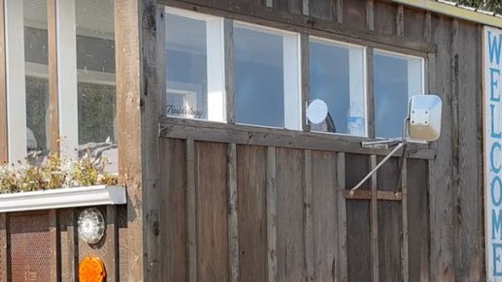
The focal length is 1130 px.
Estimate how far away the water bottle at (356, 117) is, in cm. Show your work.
Opposite edges: (356, 100), (356, 135)
Physical size ~ 23.4 cm
Size in pixels = 135 - 100 = 35 px
Distance = focal length * physical size / size in pixels = 1130 * 23.4 / 35 = 755.5 cm
